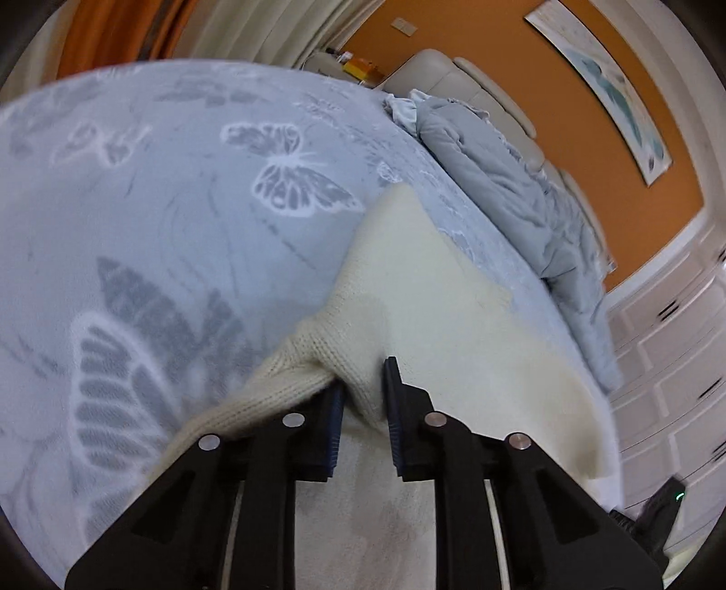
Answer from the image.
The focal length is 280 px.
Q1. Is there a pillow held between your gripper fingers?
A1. No, your fingers are at a piece of cream knitted fabric.

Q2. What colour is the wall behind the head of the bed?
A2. Orange-brown

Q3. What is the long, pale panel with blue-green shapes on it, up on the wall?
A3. It is a piece of wall art.

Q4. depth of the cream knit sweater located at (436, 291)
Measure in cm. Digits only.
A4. 20.4

